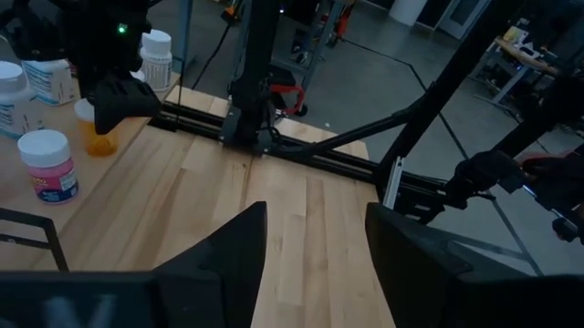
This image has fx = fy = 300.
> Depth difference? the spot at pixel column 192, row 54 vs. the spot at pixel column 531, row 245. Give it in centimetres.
The camera's distance to the spot at pixel column 192, row 54 is greater than its distance to the spot at pixel column 531, row 245 by 48 centimetres.
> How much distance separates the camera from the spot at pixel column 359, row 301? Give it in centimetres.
The camera sees the spot at pixel column 359, row 301 at a depth of 53 centimetres.
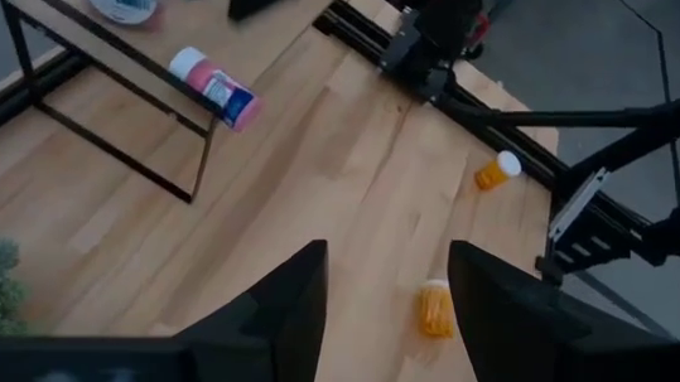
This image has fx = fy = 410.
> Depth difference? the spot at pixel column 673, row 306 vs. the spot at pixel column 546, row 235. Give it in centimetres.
The camera's distance to the spot at pixel column 673, row 306 is greater than its distance to the spot at pixel column 546, row 235 by 154 centimetres.
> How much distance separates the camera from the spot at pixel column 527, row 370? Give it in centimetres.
The camera sees the spot at pixel column 527, row 370 at a depth of 7 centimetres.
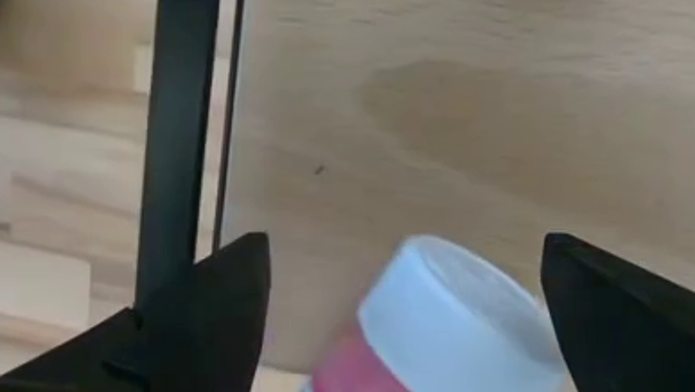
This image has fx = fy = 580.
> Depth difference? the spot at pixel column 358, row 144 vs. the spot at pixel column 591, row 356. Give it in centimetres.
The camera's distance to the spot at pixel column 358, row 144 is greater than its distance to the spot at pixel column 591, row 356 by 4 centimetres.
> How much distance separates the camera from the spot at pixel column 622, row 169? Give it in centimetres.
The camera sees the spot at pixel column 622, row 169 at a depth of 12 centimetres.
